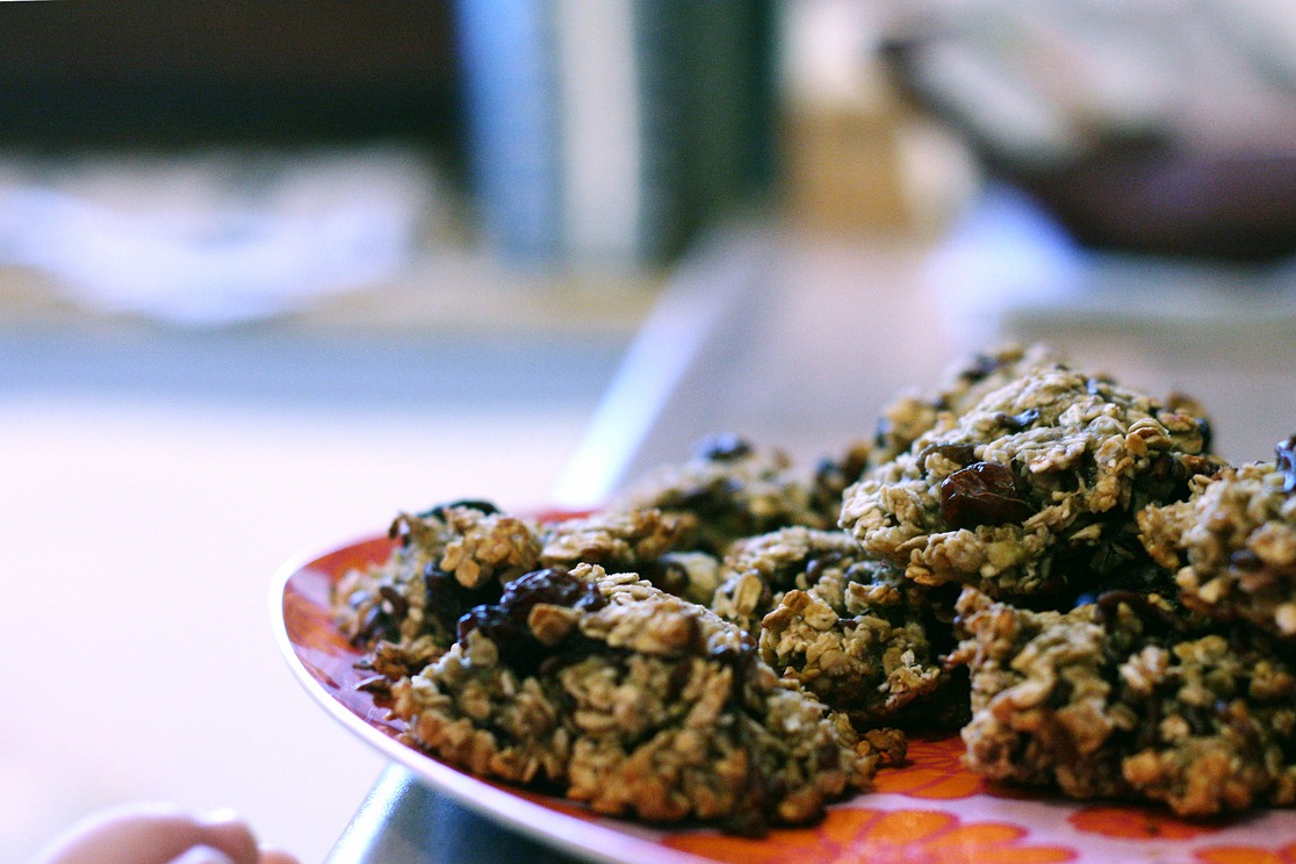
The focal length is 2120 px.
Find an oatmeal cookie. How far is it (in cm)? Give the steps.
Position in the image: (627, 707)
Opposite edges: (400, 679), (873, 764)
Size in the image = √((873 - 400)² + (764 - 679)²) = 481 px
Physical size ≈ 6.2 cm
Depth = focal length · physical size / size in the image = 2120 · 6.2 / 481 = 27.3 cm
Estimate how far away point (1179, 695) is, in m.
0.274
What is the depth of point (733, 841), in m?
0.266
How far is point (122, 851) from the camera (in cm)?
28.4
